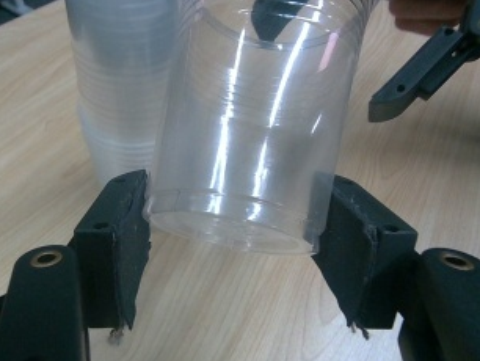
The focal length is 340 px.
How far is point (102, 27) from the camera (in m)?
0.144
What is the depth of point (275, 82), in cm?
8.1
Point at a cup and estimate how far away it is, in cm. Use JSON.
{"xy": [250, 140], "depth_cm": 8.0}
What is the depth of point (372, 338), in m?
0.214
